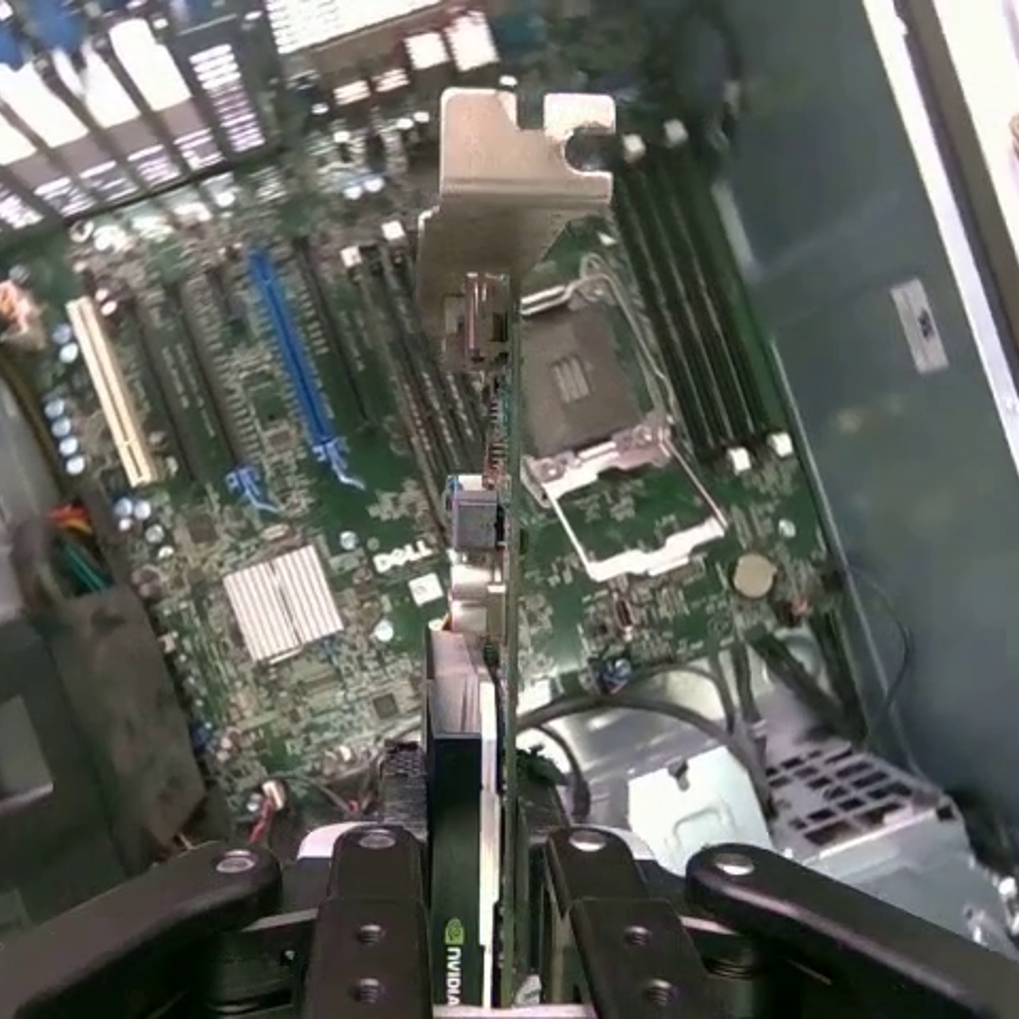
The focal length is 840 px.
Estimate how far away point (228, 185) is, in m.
0.380
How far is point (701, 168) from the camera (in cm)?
38.4
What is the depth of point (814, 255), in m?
0.328
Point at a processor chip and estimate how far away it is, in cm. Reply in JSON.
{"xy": [578, 393], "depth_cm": 38.5}
